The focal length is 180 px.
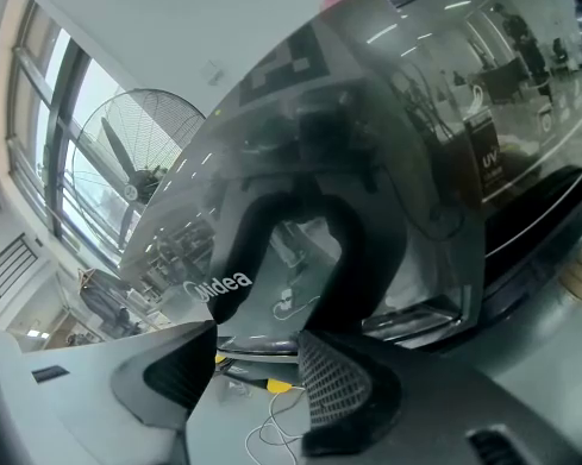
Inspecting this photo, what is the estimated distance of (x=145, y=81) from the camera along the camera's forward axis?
541 mm

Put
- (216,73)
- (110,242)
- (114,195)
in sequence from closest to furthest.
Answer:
1. (216,73)
2. (114,195)
3. (110,242)

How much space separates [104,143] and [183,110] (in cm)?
38.7

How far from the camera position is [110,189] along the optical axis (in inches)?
47.84

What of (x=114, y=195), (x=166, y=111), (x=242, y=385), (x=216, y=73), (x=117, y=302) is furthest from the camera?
(x=117, y=302)

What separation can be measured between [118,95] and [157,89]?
0.178m

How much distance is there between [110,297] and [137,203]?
2564 mm

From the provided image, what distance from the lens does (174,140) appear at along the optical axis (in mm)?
544

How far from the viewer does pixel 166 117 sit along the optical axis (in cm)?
48.8

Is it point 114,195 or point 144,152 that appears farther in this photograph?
point 114,195

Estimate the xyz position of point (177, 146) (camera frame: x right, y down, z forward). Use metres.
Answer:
(-0.420, -0.334, 0.559)

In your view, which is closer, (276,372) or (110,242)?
(276,372)

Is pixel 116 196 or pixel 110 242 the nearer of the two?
pixel 116 196

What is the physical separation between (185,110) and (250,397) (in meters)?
1.342

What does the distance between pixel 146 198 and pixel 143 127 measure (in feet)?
0.936

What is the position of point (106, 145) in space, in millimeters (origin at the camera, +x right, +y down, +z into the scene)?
(-723, -363, 448)

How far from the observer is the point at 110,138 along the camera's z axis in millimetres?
430

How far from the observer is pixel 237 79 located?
0.600 metres

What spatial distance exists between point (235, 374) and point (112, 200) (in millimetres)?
1984

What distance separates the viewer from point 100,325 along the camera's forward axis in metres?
2.219

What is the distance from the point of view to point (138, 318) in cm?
243.8

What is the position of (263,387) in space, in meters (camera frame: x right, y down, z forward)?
(-0.104, 0.760, 0.712)

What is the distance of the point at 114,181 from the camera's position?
115.2 centimetres
